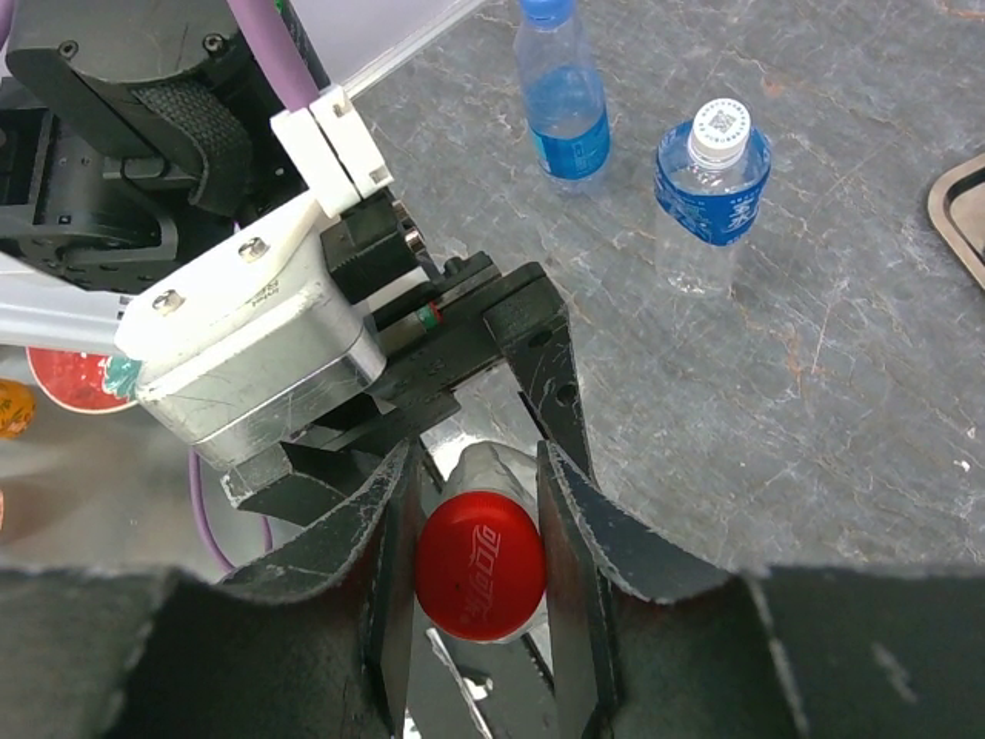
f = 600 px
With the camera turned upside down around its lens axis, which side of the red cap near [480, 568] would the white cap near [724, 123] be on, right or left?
left
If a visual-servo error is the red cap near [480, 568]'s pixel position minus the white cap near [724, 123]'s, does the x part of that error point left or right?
left
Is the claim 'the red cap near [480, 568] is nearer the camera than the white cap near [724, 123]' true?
yes
